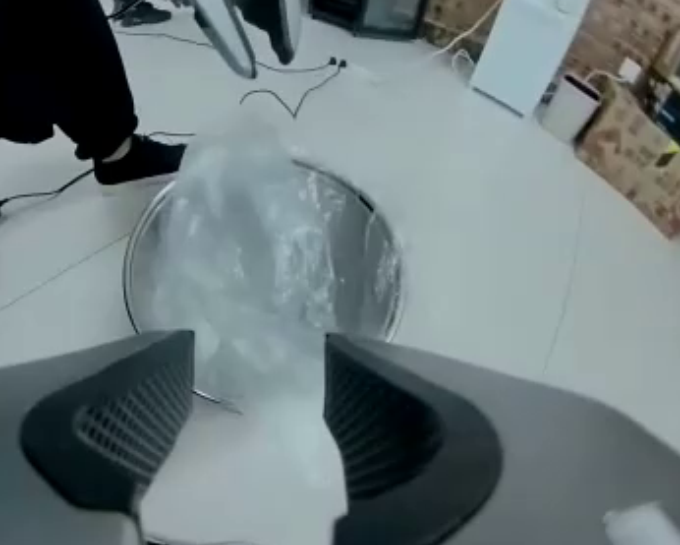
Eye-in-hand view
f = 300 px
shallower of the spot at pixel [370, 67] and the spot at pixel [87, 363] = The spot at pixel [87, 363]
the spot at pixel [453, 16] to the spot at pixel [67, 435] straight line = 1937 mm
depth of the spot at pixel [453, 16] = 1227 mm
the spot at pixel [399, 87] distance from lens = 1023 mm
